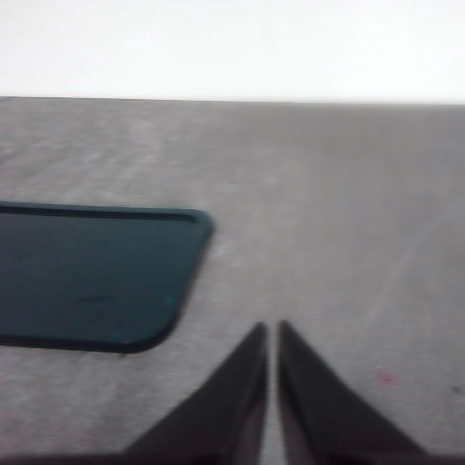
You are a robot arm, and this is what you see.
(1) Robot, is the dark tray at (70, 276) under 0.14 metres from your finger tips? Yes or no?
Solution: no
